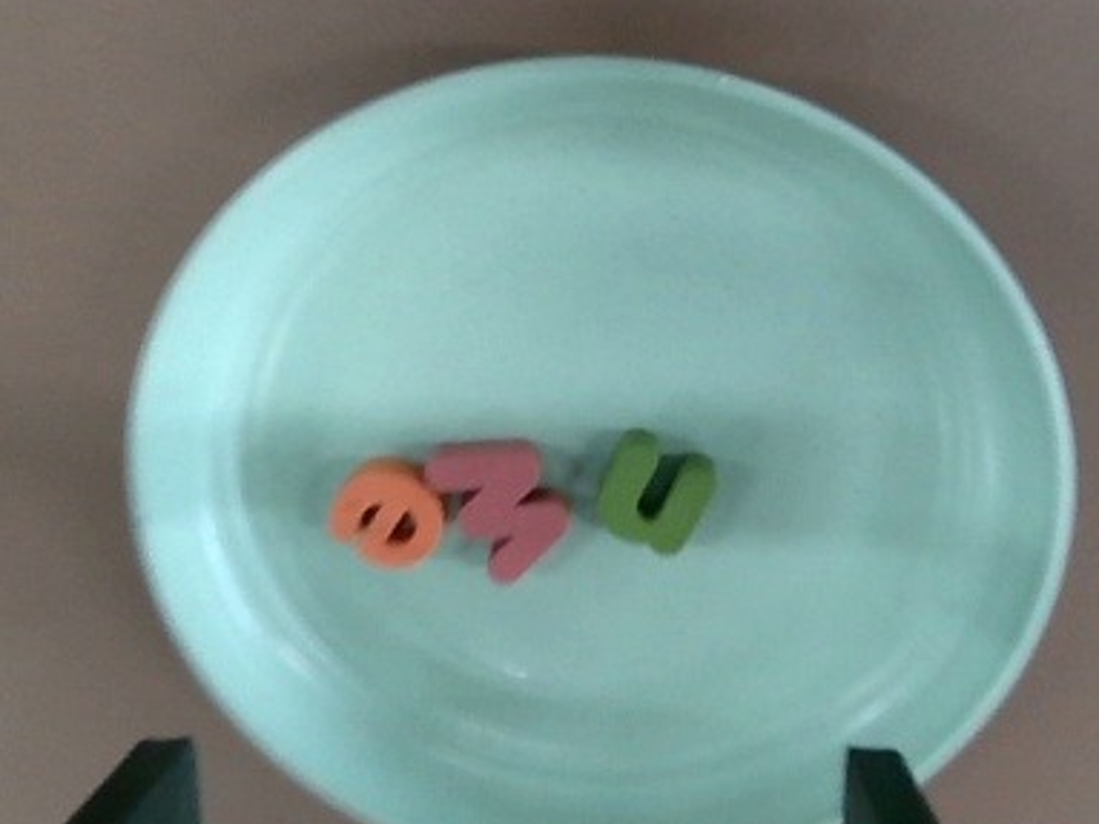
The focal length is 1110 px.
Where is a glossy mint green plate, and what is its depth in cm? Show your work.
Location: (560, 254)
Opposite edges: (130, 470), (1071, 470)
Span in pixels = 1071 - 130 = 941 px
Real span: about 19.5 cm
Depth = focal length * real span / span in pixels = 1110 * 19.5 / 941 = 23.0 cm
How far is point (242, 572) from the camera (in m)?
0.257
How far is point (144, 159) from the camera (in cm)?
23.7
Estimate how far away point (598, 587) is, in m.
0.265
